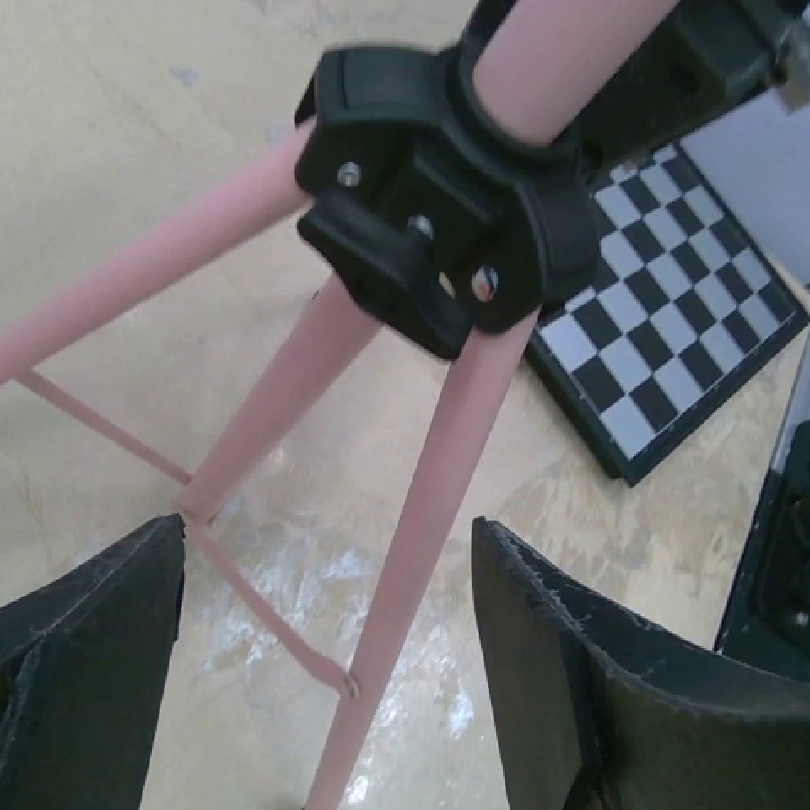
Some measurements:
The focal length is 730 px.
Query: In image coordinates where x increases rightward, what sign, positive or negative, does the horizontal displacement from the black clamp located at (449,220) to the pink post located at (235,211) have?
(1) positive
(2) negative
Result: (2)
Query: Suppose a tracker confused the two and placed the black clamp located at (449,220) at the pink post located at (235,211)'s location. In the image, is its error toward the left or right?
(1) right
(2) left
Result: (2)
